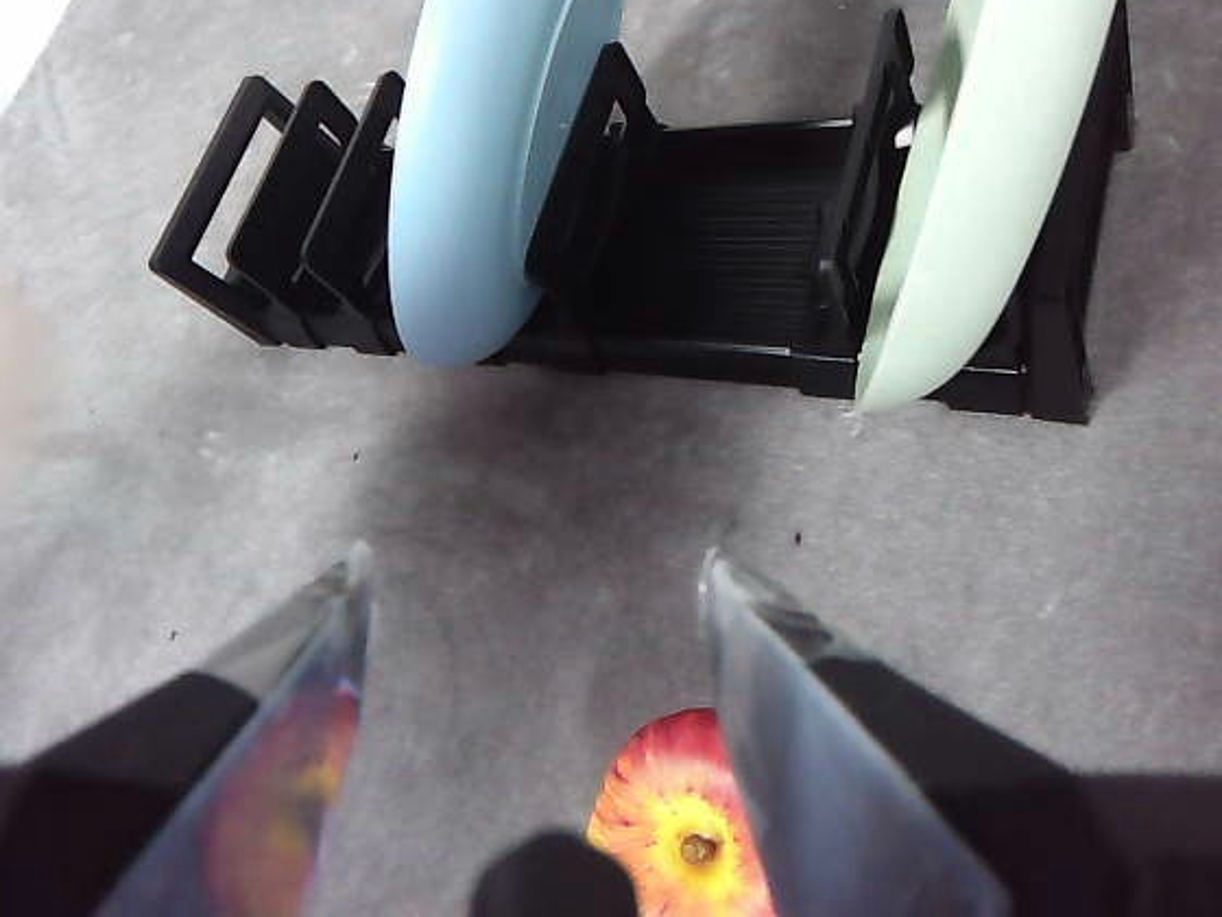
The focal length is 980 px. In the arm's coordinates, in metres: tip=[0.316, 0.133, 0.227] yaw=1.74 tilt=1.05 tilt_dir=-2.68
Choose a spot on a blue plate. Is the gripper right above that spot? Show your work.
Blue plate: pixel (520, 12)
Where the gripper would land: (860, 853)
Offset right in the image ≈ -0.025 m
Offset up in the image ≈ 0.193 m
Image right, in the arm's axes = (cos(yaw), sin(yaw)) = (cos(1.74), sin(1.74)) = (-0.168, 0.986)
Image up, in the arm's axes = (-sin(yaw), cos(yaw)) = (-0.986, -0.168)
Move = offset right × image right + offset up × image up = -0.025 × (-0.168, 0.986) + 0.193 × (-0.986, -0.168) = (-0.186, -0.057) m
Target = tip + move = (0.316, 0.133) + (-0.186, -0.057) = (0.130, 0.076) m
Distance to move = √((-0.186)² + (-0.057)²) = 0.195 m
Lined up (within 0.02 m)? 0.195 ≥ 0.02, so no
